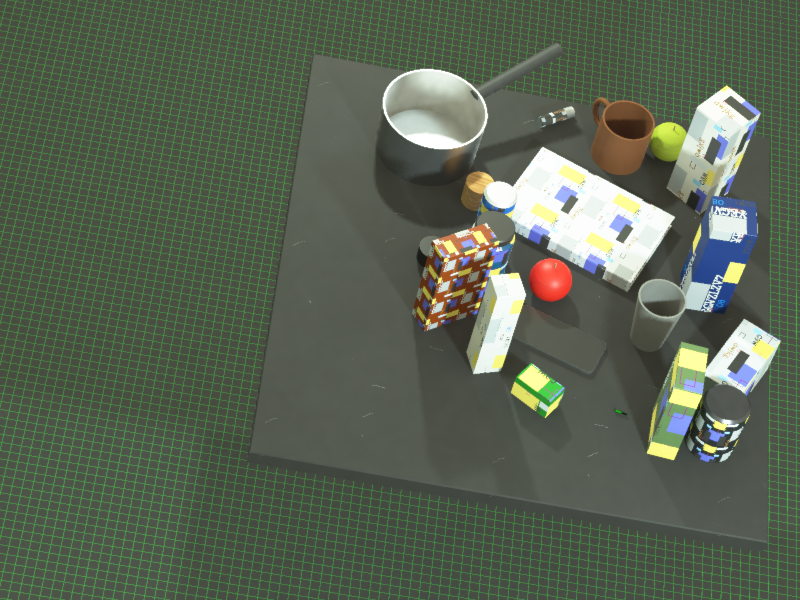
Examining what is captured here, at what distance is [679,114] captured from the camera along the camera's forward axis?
5.418 metres

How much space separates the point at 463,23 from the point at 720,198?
1.545 metres

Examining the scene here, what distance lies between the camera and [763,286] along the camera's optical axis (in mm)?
4202

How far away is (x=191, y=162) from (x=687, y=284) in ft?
4.397

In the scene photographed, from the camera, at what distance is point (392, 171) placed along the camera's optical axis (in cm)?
421.7

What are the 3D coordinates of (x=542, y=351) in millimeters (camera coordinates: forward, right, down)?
(4038, 220, 79)

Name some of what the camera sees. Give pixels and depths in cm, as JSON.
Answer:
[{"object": "cup", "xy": [656, 313], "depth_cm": 408.8}, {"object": "box", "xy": [538, 390], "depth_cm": 394.4}]

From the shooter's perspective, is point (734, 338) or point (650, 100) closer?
point (734, 338)

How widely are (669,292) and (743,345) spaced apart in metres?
0.141

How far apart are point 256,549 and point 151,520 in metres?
0.191

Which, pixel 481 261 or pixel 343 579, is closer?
pixel 481 261

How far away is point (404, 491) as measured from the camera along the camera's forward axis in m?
4.727

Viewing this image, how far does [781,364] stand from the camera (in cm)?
505.4

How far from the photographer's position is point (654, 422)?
12.986 ft

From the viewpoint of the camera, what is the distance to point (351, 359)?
3.975 meters

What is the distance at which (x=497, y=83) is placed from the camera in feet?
13.913

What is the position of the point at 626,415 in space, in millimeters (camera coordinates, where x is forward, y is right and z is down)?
(3994, 346, 176)

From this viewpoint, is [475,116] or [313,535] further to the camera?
[313,535]
